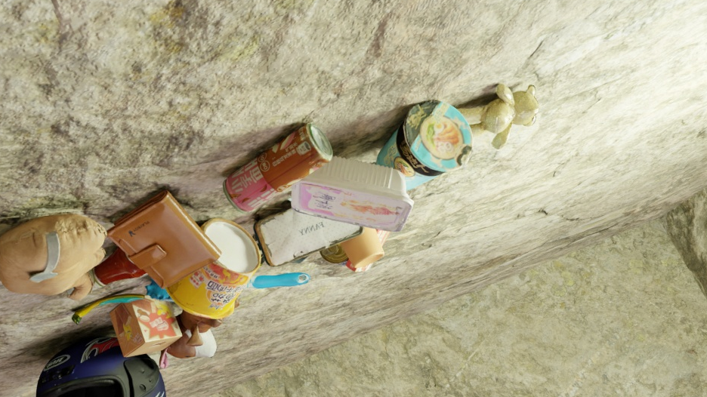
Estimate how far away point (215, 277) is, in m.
1.045
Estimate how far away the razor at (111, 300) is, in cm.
124.3
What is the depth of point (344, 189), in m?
0.990
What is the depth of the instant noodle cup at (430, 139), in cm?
101.7
